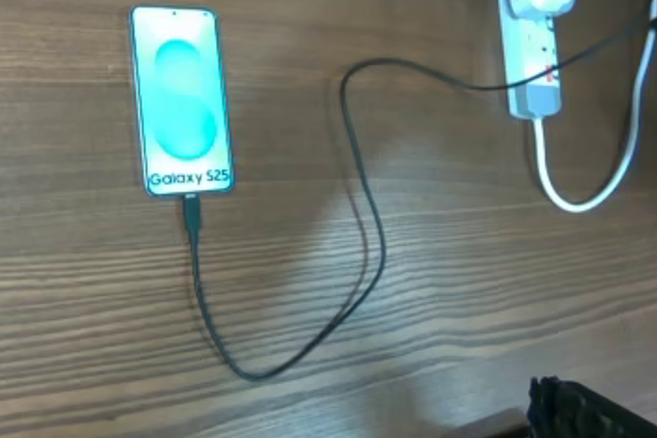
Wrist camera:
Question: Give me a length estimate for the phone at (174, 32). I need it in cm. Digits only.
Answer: 14.3

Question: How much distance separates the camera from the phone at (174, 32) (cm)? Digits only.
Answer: 46.8

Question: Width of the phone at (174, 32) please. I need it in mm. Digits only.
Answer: 70

